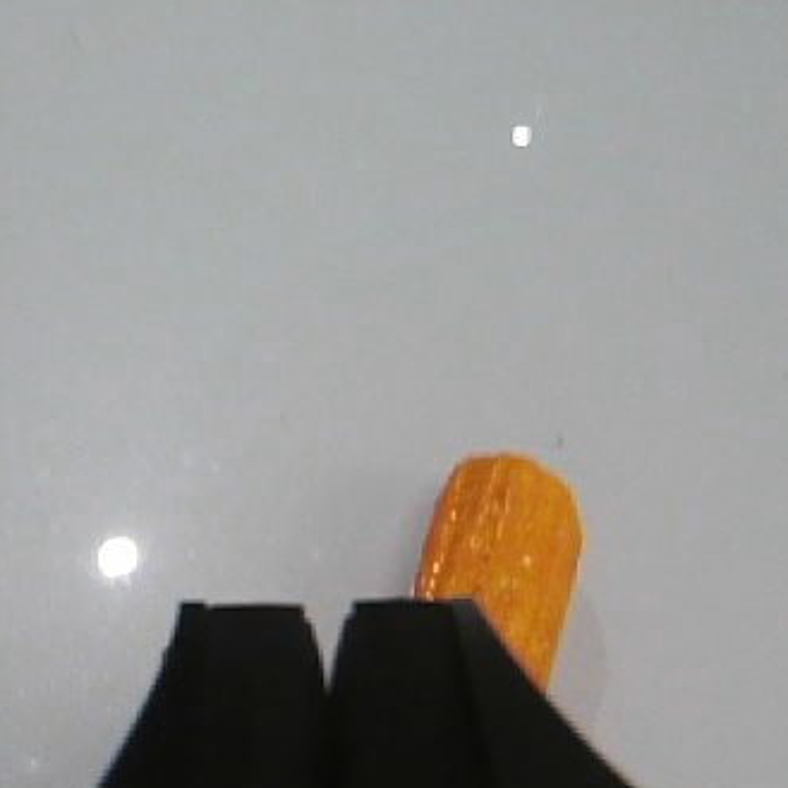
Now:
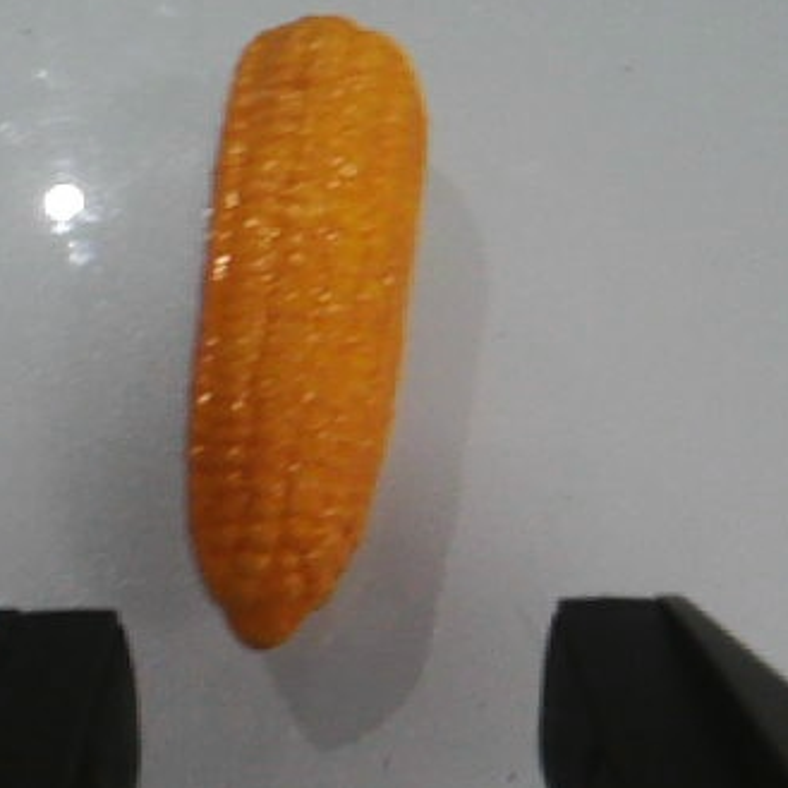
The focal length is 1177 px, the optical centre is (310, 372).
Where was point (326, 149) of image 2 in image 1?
[513, 543]
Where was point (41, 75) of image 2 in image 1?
[290, 452]
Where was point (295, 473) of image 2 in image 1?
hidden
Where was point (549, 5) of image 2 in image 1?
[671, 484]
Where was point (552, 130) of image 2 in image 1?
[665, 572]
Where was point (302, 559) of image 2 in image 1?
out of view
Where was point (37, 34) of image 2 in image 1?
[292, 424]
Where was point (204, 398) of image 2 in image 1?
hidden
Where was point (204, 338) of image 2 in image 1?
hidden
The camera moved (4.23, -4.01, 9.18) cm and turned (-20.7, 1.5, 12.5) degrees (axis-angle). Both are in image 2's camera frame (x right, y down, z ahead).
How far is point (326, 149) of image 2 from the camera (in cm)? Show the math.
Match in image 1: (513, 543)
Lens distortion: small
Without the rotation = (513, 543) rotated by (20.7, -1.5, -12.5) degrees = (470, 70)
Parallax in x = 470 − 326 = 144 px
Pixels from centre = 470 − 310 = 160 px
Depth = (focal length × move right − pixels from centre × move ahead) ÷ parallax = (1177 × 4.23 − 160 × 9.18) ÷ 144 = (4978.71 − 1468.8) ÷ 144 = 3509.91 ÷ 144 = 24.4 cm
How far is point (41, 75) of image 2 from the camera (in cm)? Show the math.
Match in image 1: (290, 452)
Lens distortion: small
Without the rotation = (290, 452) rotated by (20.7, -1.5, -12.5) degrees = (228, 26)
Parallax in x = 228 − 41 = 187 px
Pixels from centre = 228 − 310 = -82 px
Depth = (focal length × move right − pixels from centre × move ahead) ÷ parallax = (1177 × 4.23 − (-82) × 9.18) ÷ 187 = (4978.71 − (-752.76)) ÷ 187 = 5731.47 ÷ 187 = 30.6 cm
